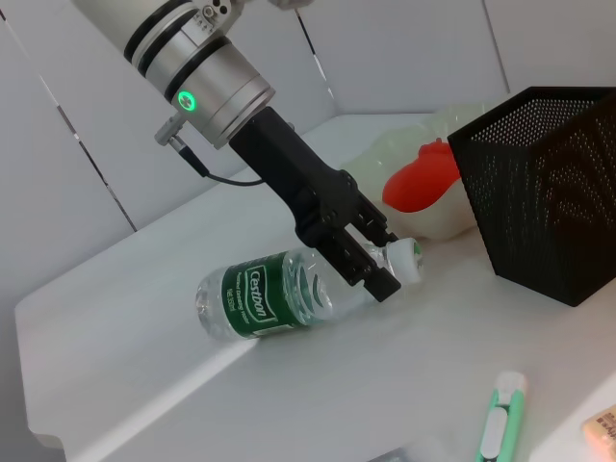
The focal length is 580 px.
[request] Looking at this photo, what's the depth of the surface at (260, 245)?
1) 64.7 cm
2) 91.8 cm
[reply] 1
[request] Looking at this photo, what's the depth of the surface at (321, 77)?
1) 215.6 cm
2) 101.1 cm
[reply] 2
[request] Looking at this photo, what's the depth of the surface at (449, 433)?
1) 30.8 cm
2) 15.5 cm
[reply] 1
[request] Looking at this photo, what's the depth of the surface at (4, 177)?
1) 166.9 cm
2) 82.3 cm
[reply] 2
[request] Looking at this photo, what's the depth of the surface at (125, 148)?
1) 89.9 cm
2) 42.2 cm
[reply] 1
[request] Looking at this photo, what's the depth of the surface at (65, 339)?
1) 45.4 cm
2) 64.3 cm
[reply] 2
